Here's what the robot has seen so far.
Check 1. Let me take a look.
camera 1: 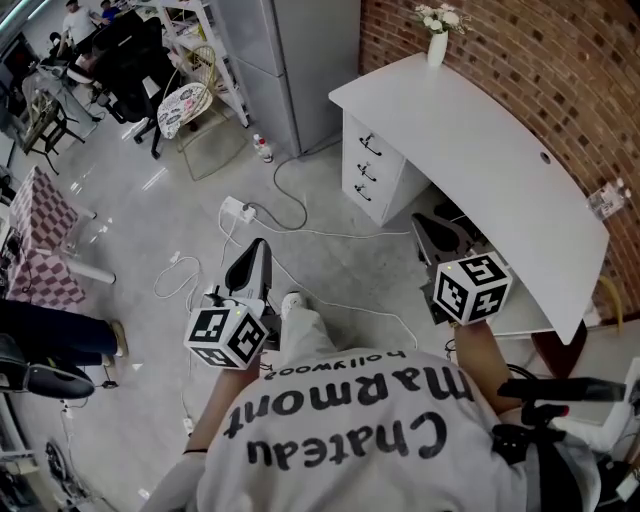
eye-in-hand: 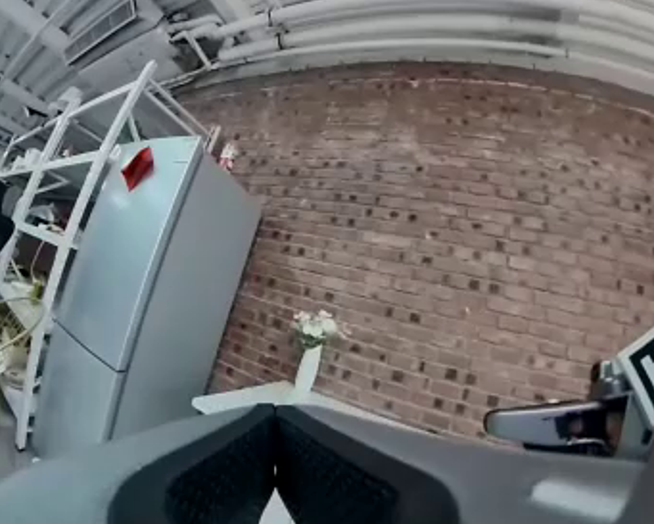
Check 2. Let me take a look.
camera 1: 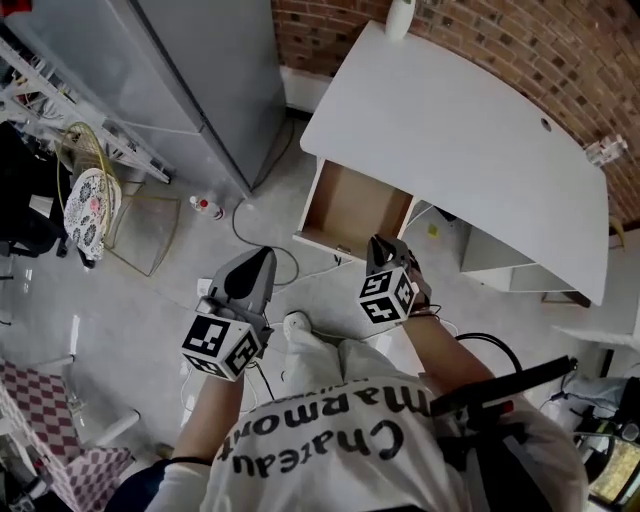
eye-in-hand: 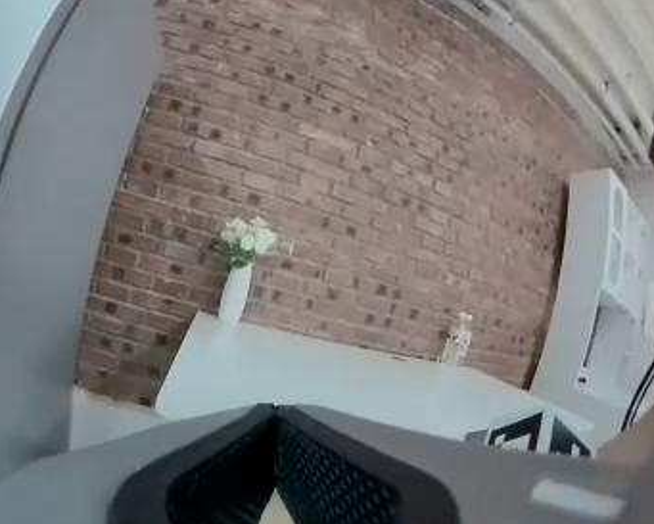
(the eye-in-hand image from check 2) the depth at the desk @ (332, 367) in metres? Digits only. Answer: 0.749
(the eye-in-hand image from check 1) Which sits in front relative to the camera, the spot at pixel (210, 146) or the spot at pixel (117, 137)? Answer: spot at pixel (117, 137)
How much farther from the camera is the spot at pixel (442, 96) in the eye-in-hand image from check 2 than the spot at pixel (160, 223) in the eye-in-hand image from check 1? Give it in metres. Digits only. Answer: 0.377
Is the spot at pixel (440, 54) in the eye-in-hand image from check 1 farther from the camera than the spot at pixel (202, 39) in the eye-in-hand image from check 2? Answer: yes
